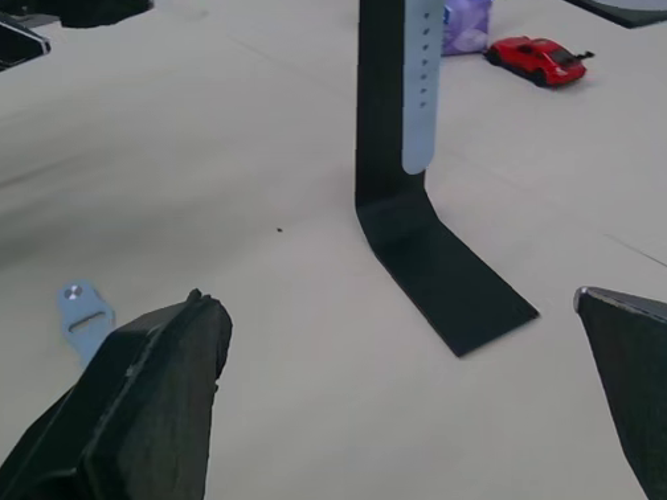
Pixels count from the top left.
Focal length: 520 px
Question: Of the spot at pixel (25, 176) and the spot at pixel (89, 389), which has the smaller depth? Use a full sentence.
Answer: Of the spot at pixel (25, 176) and the spot at pixel (89, 389), the one in front from the camera's view is the spot at pixel (89, 389).

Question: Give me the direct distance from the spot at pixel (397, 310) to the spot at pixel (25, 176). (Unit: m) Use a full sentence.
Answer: Going straight from the spot at pixel (397, 310) to the spot at pixel (25, 176) covers 0.30 metres.

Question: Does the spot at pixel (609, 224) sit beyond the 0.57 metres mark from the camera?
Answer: No.

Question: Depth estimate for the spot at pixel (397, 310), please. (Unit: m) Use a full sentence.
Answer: The depth at the spot at pixel (397, 310) is 0.29 metres.

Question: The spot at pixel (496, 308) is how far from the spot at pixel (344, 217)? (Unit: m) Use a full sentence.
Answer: The segment joining the spot at pixel (344, 217) and the spot at pixel (496, 308) has a length of 0.12 metres.

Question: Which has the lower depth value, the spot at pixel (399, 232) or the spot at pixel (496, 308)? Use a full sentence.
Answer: The nearer to the camera, of the spot at pixel (399, 232) and the spot at pixel (496, 308), is the spot at pixel (496, 308).

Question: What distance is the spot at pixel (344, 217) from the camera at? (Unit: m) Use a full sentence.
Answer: In camera coordinates, the spot at pixel (344, 217) has a depth of 0.35 metres.

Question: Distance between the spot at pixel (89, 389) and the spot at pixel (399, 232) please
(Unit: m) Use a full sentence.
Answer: The distance from the spot at pixel (89, 389) to the spot at pixel (399, 232) is 0.28 metres.

